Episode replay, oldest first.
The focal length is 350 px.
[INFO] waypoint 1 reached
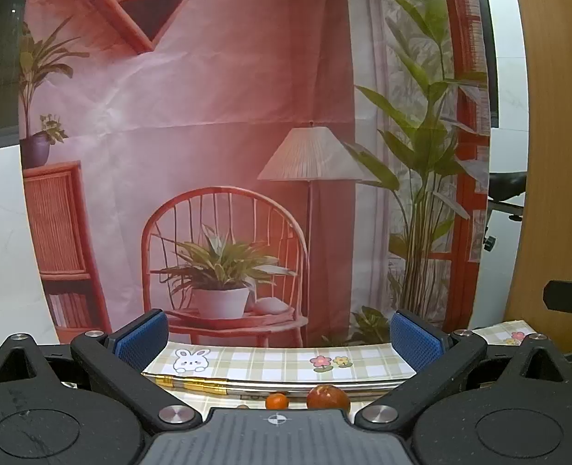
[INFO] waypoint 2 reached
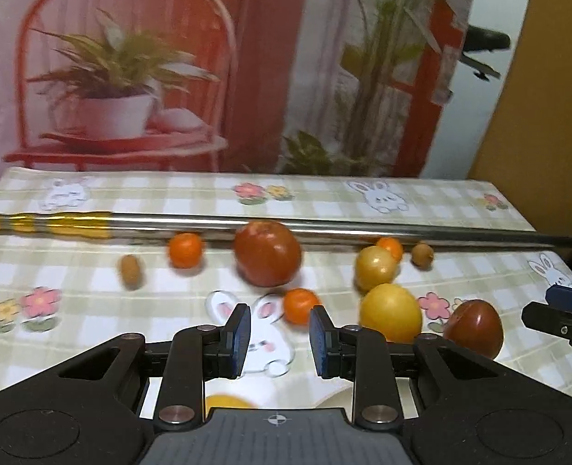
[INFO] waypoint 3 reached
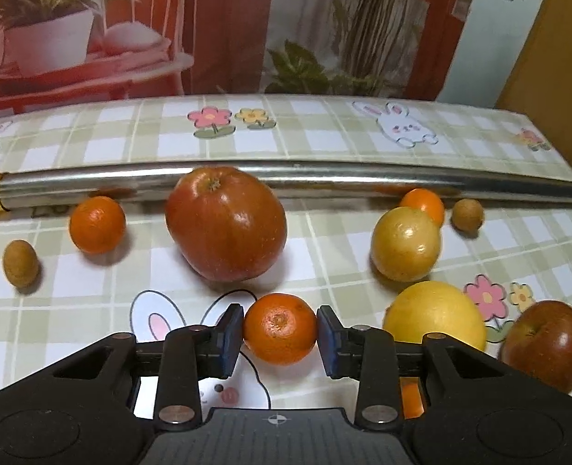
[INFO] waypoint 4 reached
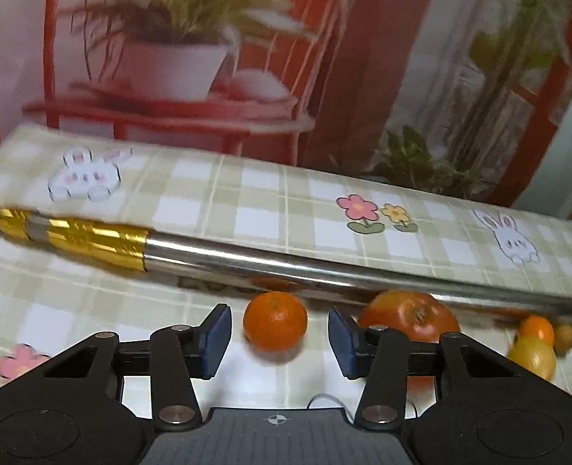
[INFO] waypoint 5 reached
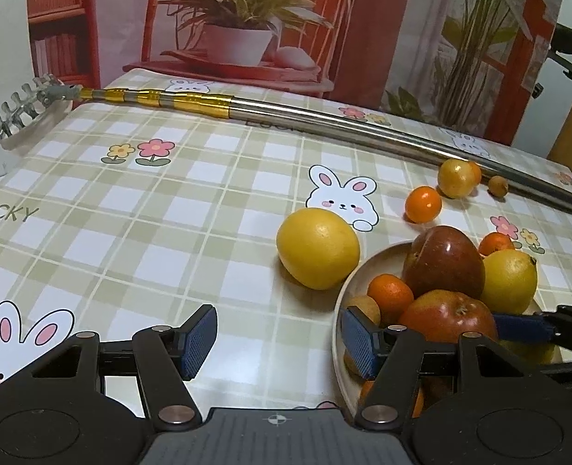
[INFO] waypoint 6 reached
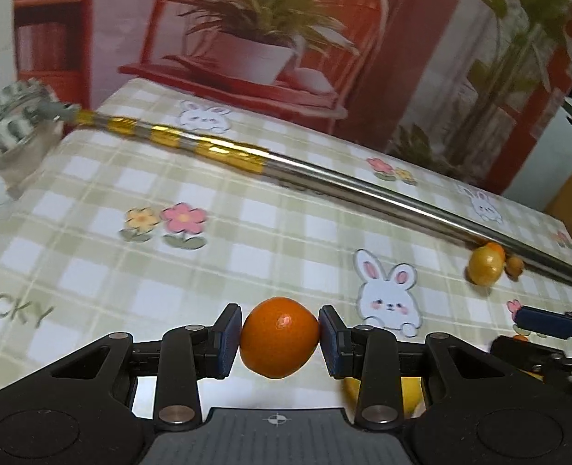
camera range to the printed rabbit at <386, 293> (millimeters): 315
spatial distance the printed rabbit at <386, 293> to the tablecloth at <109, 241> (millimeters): 255
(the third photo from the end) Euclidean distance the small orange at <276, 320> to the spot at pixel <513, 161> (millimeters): 601
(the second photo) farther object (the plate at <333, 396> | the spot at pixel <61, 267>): spot at pixel <61, 267>
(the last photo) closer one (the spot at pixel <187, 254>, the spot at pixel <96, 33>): spot at pixel <187, 254>
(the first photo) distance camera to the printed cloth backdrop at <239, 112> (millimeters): 707
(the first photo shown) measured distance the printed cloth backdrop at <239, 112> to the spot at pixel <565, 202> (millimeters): 747
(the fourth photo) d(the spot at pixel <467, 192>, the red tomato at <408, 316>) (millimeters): 520
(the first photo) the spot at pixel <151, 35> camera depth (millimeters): 639
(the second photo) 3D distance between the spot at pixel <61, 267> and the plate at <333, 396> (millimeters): 285
